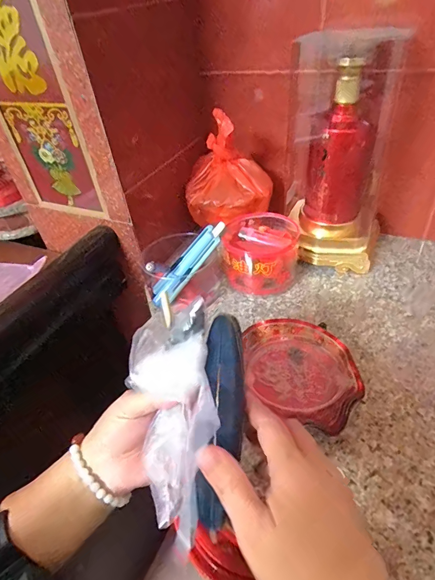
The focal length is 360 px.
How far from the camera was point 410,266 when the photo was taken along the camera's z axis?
0.57 meters

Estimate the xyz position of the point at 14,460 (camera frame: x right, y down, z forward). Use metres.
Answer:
(-0.270, 0.227, 0.480)

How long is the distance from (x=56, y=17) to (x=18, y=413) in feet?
1.53

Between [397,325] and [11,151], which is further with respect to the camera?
[11,151]

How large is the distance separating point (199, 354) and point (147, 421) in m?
0.08

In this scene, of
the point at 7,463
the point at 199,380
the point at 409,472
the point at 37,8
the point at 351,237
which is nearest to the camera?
the point at 199,380

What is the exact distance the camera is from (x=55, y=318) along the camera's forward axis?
49.5 cm

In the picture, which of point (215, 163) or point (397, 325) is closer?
point (397, 325)

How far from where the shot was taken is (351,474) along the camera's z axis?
348mm

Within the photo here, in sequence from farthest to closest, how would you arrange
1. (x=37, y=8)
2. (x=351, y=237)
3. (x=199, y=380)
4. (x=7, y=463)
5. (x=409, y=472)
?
(x=351, y=237) > (x=7, y=463) > (x=37, y=8) > (x=409, y=472) > (x=199, y=380)

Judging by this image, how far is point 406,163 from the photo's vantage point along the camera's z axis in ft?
1.75

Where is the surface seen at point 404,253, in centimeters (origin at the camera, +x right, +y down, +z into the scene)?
(30.6, -5.9, 59.3)

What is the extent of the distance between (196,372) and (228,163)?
0.42 m

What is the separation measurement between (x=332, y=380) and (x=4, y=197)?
1.984 feet

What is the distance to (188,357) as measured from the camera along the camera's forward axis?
27.0 centimetres

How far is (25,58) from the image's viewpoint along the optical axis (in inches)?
16.92

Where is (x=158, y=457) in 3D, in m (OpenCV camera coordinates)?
(-0.046, 0.132, 0.285)

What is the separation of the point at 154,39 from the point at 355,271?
17.83 inches

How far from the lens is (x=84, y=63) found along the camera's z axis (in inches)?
16.26

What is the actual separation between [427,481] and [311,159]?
16.40 inches

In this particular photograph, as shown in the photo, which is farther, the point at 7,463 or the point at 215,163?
the point at 215,163

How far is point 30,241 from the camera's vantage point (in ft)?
2.15

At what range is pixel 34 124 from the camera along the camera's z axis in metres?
0.47
